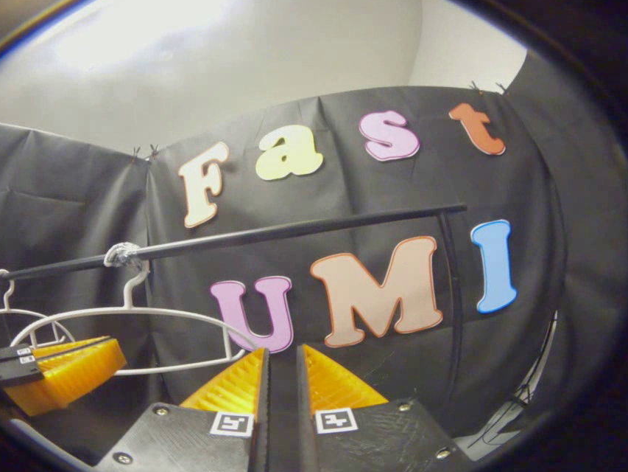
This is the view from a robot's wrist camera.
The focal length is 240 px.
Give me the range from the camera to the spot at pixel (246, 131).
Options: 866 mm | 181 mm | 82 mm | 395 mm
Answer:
866 mm
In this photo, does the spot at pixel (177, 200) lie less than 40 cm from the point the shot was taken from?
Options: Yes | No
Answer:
No
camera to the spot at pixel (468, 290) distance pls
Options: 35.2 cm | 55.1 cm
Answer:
55.1 cm
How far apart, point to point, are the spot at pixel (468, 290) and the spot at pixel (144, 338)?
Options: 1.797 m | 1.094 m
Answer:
1.094 m
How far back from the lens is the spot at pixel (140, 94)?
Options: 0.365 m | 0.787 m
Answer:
0.787 m
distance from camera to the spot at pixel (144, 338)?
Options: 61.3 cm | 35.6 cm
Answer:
61.3 cm
